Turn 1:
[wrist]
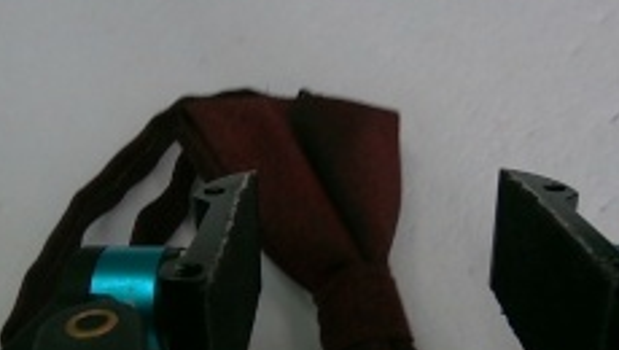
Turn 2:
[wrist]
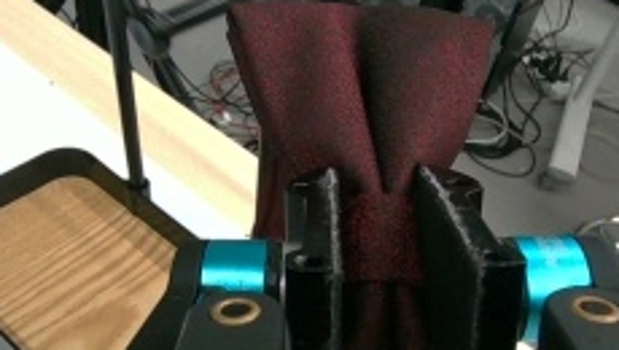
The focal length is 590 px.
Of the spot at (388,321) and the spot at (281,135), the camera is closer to the spot at (388,321).
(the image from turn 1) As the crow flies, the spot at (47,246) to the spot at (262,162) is 5.9 cm.
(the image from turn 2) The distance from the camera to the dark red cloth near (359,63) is 14.1 cm.
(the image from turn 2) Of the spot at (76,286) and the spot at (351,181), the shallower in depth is the spot at (351,181).
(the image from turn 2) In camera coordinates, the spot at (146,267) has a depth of 30.5 cm.
